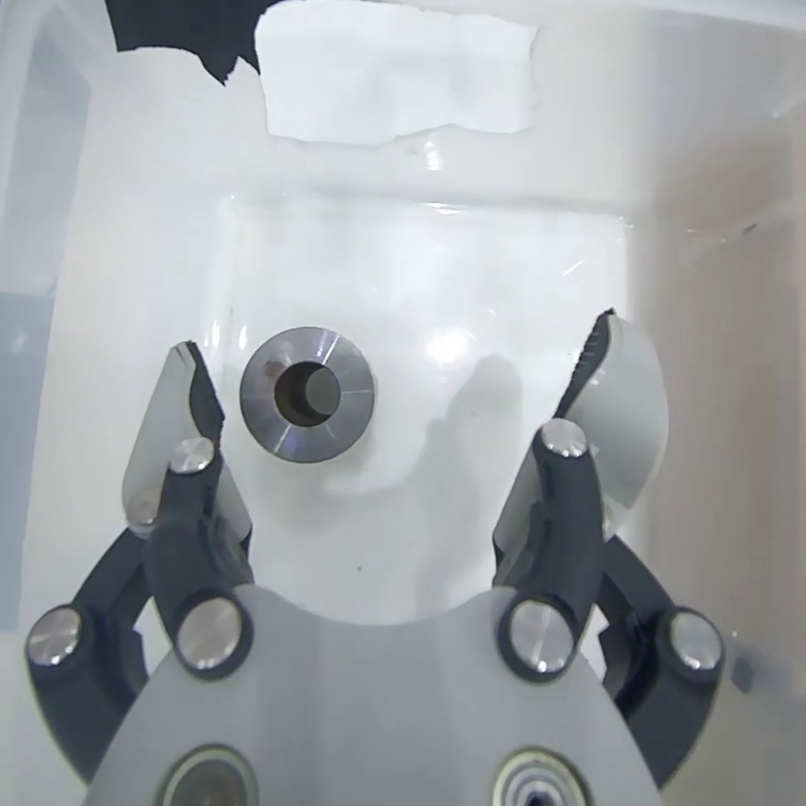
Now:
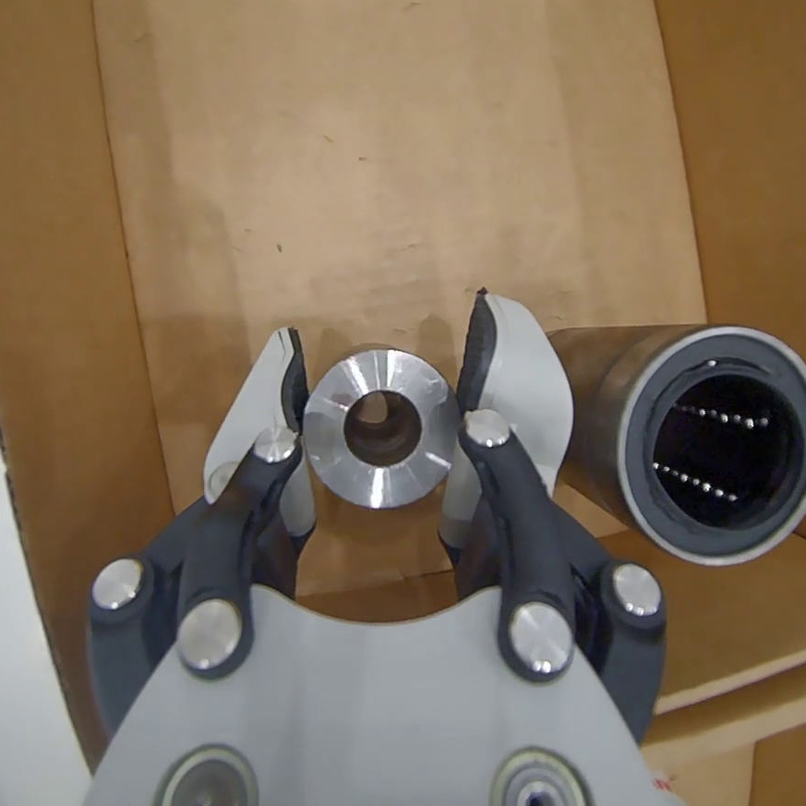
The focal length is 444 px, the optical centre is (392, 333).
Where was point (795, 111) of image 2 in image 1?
out of view
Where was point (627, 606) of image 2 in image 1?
on the gripper
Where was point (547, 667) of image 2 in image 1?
on the gripper
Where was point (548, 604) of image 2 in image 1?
on the gripper
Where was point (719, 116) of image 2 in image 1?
out of view
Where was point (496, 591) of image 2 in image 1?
on the gripper
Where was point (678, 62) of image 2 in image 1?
out of view
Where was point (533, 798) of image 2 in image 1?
on the gripper
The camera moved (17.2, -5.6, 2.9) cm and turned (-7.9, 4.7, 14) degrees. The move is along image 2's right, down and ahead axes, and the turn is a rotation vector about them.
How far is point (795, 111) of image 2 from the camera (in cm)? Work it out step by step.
In image 1: out of view, so can't triangulate
Estimated depth ≈ 11.7 cm
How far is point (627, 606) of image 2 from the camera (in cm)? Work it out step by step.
In image 1: it moves with the camera, so can't triangulate
Estimated depth ≈ 6.5 cm
